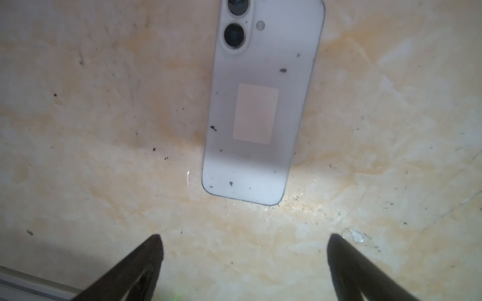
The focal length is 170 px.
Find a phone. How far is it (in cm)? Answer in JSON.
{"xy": [268, 34], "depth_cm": 12.1}
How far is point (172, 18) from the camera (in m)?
0.12
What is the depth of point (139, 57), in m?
0.13
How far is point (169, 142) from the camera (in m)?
0.15
